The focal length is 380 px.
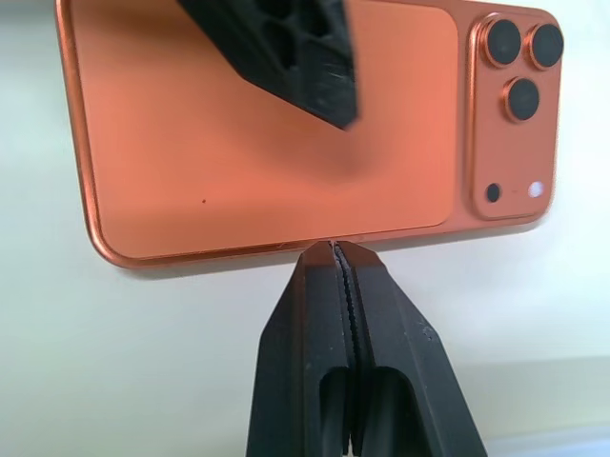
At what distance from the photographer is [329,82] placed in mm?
90

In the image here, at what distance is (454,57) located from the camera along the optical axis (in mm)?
127

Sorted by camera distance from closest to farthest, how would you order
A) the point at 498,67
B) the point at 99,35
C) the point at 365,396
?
the point at 365,396 < the point at 99,35 < the point at 498,67

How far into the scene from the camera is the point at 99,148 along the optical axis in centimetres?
9.6

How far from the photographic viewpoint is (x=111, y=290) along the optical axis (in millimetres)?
111

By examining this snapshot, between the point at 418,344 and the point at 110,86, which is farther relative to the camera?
the point at 110,86

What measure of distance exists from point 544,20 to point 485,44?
0.029 meters

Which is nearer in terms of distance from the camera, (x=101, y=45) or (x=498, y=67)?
(x=101, y=45)

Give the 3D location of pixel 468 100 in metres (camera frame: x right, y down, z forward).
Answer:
(0.059, -0.045, 0.131)

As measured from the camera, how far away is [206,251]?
109 millimetres

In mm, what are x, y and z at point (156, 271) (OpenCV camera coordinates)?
(-43, 13, 113)

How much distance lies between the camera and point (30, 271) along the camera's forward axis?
10.7 centimetres

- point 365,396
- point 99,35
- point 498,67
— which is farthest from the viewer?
point 498,67

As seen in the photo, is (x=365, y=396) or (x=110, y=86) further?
(x=110, y=86)

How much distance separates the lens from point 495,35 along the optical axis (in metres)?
0.128

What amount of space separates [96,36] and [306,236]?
0.242 ft

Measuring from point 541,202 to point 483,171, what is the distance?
0.034 metres

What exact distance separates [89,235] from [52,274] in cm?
2.1

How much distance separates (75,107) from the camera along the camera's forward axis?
0.092 metres

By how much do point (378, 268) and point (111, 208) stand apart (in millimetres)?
71

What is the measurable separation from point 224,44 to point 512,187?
0.118 m

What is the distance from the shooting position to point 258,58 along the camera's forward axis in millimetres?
82

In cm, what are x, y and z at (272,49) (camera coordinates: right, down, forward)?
(-0.6, -3.8, 8.1)
